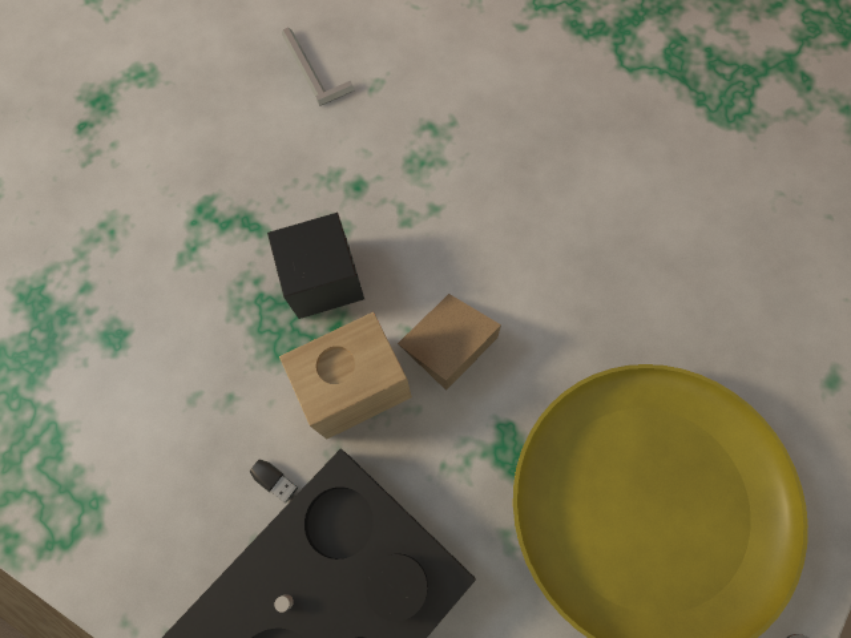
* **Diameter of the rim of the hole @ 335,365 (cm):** 2cm
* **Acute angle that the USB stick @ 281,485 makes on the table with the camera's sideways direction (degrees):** 37°
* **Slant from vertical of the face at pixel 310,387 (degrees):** 90°
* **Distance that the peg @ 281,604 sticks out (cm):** 1cm
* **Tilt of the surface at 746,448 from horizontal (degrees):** 26°
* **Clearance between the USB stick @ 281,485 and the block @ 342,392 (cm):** 3cm
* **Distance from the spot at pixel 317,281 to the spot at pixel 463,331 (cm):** 10cm
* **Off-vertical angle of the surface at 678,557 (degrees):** 90°
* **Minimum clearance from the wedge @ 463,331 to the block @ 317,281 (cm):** 4cm
